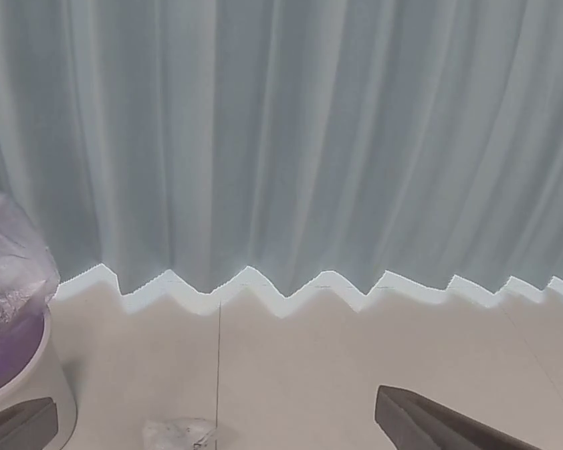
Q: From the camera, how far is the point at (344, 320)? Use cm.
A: 75.6 cm
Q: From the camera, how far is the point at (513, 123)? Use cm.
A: 64.0 cm
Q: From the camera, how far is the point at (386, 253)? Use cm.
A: 78.9 cm
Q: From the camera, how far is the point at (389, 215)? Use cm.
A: 72.9 cm
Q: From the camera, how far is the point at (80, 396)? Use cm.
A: 52.0 cm
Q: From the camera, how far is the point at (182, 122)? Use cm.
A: 59.6 cm
